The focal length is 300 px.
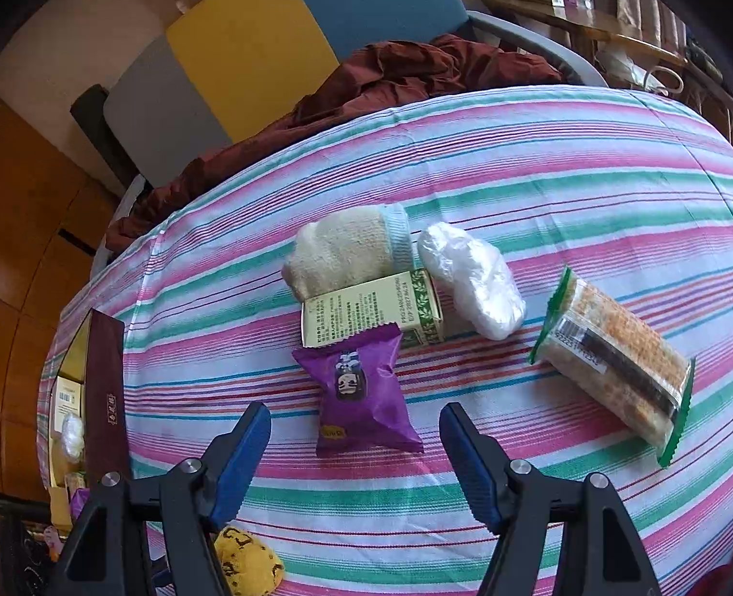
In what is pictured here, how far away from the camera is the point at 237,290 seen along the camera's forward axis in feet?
0.754

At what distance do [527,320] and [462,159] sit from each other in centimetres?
14.3

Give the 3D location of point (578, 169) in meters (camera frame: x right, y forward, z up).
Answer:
(0.168, 0.175, 0.106)

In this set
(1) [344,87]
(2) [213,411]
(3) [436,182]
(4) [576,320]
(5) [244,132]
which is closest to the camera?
(4) [576,320]

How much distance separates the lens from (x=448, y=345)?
0.156 metres

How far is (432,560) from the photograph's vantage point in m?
0.102

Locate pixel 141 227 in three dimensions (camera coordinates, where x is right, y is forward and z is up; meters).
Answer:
(-0.458, 0.468, 0.159)

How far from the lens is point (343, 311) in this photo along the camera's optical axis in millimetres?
152

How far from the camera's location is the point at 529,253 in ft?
0.535

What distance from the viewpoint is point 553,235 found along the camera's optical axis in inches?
6.38

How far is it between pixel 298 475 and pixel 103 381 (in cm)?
25.2

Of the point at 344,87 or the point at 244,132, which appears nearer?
the point at 344,87

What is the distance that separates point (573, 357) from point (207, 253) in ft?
1.032

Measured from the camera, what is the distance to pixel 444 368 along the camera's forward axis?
0.494 feet

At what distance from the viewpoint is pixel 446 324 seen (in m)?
0.157

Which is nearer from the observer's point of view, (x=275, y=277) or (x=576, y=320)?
(x=576, y=320)

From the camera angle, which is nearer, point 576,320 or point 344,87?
point 576,320

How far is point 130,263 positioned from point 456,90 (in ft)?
1.918

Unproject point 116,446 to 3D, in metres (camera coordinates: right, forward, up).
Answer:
(-0.246, 0.185, -0.140)

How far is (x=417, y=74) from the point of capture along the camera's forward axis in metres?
0.375

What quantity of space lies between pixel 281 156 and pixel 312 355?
26.2cm

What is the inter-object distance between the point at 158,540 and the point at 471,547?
25.5 cm

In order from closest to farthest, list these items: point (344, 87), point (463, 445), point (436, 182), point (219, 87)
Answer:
point (463, 445) < point (436, 182) < point (344, 87) < point (219, 87)
